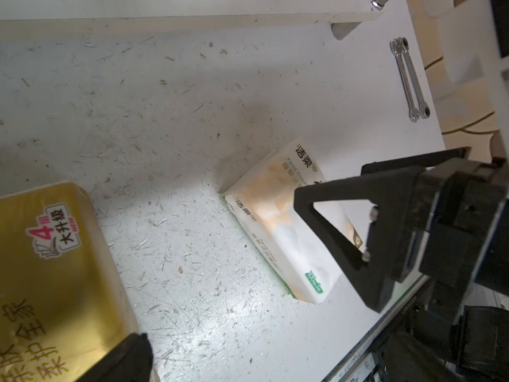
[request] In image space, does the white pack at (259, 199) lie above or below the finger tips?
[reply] above
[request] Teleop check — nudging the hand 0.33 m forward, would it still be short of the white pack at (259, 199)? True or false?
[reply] false
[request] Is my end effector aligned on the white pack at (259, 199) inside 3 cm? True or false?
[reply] true
